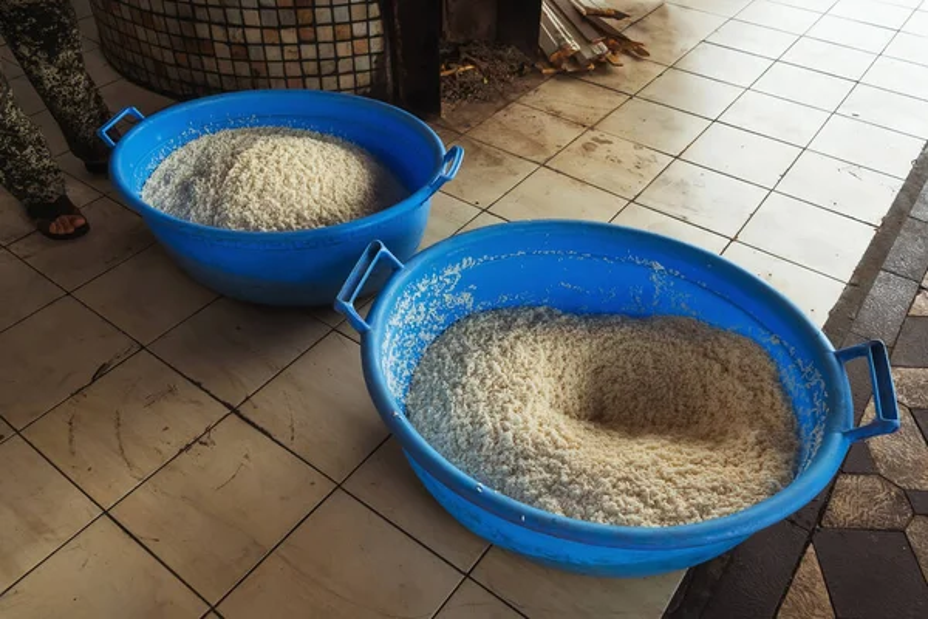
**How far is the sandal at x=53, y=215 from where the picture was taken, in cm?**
Depth: 193.5 centimetres.

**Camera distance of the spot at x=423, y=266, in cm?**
Somewhere near 156.3 centimetres.

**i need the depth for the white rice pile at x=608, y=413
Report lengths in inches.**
60.7 inches, roughly.

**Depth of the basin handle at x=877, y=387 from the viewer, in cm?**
Roughly 131.8 centimetres.

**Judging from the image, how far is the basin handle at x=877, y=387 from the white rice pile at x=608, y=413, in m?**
Best guess: 0.388 metres.

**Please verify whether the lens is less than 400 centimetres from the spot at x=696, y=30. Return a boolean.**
true

